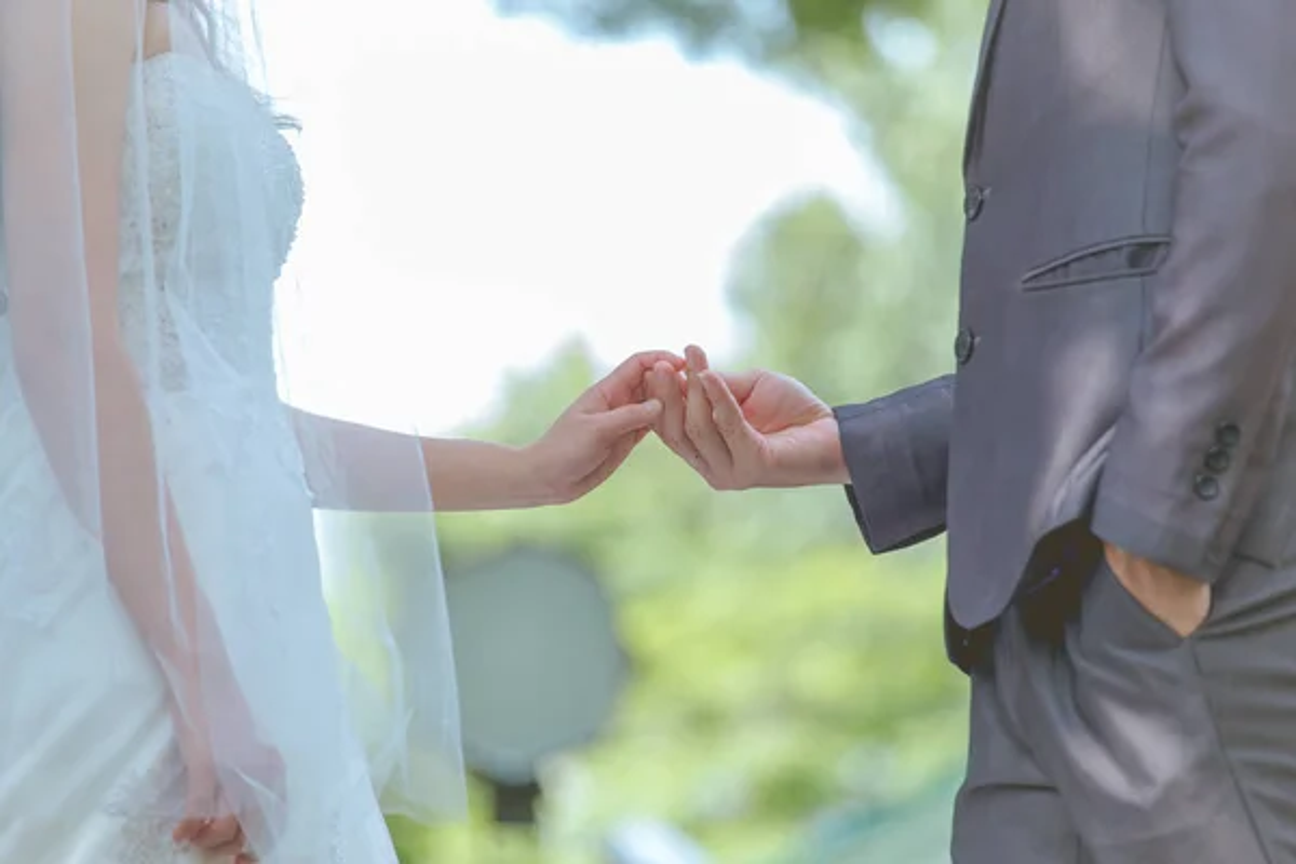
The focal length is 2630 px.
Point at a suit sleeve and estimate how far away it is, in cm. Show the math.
Position in the image: (899, 463)
Edge pixels: (888, 551), (910, 387)
Span in pixels = √((910 - 888)² + (551 - 387)²) = 165 px
Actual span ≈ 15.3 cm
Depth = focal length · actual span / span in pixels = 2630 · 15.3 / 165 = 243.9 cm
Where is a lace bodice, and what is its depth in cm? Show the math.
Position in the image: (206, 223)
Edge pixels: (201, 63), (206, 366)
Span in pixels = √((206 - 201)² + (366 - 63)²) = 303 px
Actual span ≈ 25.1 cm
Depth = focal length · actual span / span in pixels = 2630 · 25.1 / 303 = 217.9 cm
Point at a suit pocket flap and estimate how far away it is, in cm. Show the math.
Position in the image: (1100, 262)
Edge pixels: (1022, 281), (1169, 247)
Span in pixels = √((1169 - 1022)² + (281 - 247)²) = 151 px
Actual span ≈ 12.1 cm
Depth = focal length · actual span / span in pixels = 2630 · 12.1 / 151 = 210.7 cm
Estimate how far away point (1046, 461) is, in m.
2.115
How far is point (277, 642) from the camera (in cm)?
213.8
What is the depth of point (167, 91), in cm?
217.0
